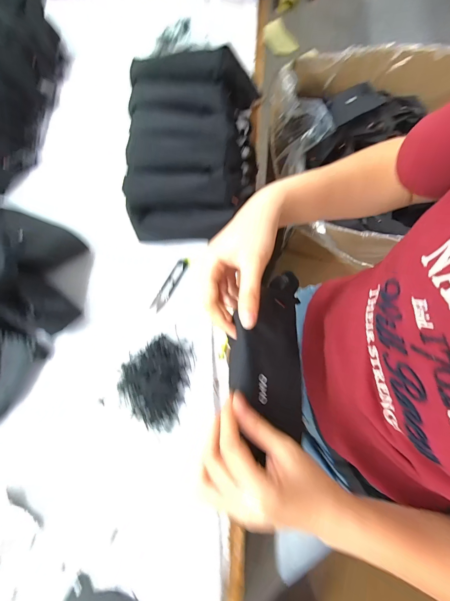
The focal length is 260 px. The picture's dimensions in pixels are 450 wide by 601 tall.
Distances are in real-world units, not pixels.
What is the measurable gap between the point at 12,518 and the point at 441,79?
55.34 inches

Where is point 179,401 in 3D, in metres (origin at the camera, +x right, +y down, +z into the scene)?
(-0.064, 0.142, 0.370)

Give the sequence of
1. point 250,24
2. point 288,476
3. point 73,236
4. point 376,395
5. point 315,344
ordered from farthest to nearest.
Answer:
point 250,24, point 73,236, point 315,344, point 376,395, point 288,476

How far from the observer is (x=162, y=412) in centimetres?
36.8

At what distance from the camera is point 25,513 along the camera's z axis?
349 millimetres

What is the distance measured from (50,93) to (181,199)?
410 mm

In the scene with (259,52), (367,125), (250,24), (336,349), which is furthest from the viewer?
(367,125)

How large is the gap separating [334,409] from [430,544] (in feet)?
0.412

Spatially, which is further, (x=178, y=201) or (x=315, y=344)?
(x=178, y=201)

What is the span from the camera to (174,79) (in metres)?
0.409

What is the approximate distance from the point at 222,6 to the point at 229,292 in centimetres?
69.9

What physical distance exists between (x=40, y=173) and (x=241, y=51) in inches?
23.32

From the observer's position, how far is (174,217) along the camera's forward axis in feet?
1.308

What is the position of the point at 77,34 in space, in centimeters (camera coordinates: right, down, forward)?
(-31.2, -56.3, 55.7)

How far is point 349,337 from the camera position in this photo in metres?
0.292

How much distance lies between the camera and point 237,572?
1.095ft

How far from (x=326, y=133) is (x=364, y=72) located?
354mm

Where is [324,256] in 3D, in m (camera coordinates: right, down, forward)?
(0.307, -0.135, 0.813)

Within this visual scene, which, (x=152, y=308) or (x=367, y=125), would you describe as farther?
(x=367, y=125)

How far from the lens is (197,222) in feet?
1.303

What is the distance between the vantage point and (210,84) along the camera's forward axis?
41.7 centimetres

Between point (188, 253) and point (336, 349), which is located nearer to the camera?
point (336, 349)

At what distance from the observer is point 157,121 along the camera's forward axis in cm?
39.8
